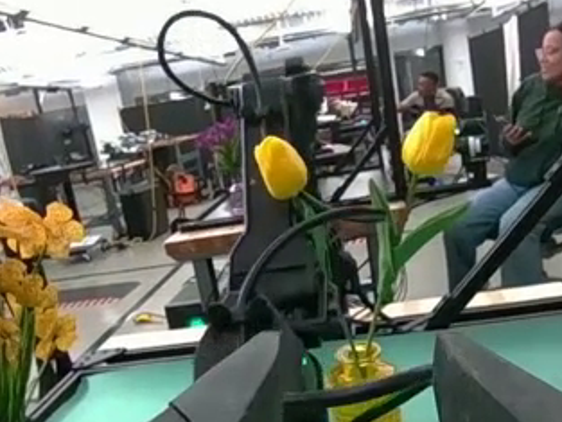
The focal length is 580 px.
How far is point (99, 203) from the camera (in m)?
5.540
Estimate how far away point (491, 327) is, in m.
0.787
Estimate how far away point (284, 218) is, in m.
0.429
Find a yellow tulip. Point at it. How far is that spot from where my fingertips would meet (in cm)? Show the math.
Where the fingertips would meet: at (366, 364), depth ≈ 11.0 cm
Yellow tulip: at (279, 158), depth ≈ 41.5 cm
Ahead = object depth − fingertip depth = 41.5 − 11.0 = 30.5 cm
Right of the fingertips ≈ -3.4 cm
Down from the fingertips ≈ -9.2 cm
Distance = √(ahead² + right² + down²) = √(30.5² + (-3.4)² + (-9.2)²) = 32.0 cm
